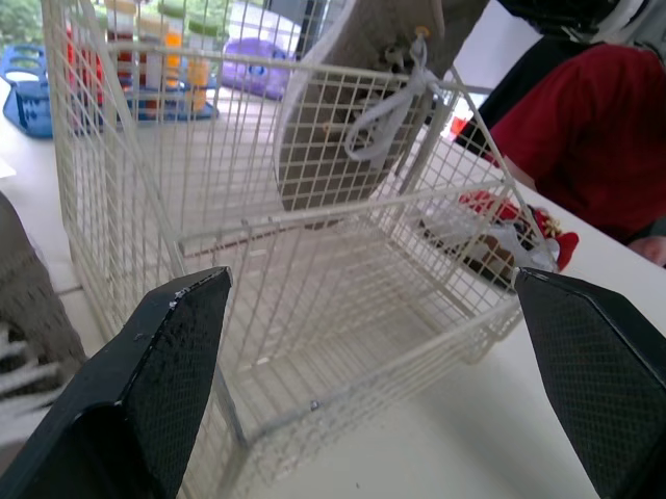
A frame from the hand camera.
Point x=323, y=398 — depth? In m, please.
0.135
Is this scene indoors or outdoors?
Indoors
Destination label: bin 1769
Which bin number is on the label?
The label says bin 1769.
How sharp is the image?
Somewhat soft and grainy
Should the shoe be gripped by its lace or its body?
Body
Depth estimate for the red sleeve @ x=603, y=134, please. In m, please.
0.843
How far do you reckon the red sleeve @ x=603, y=134 is from point x=55, y=300? In m, please.
0.982
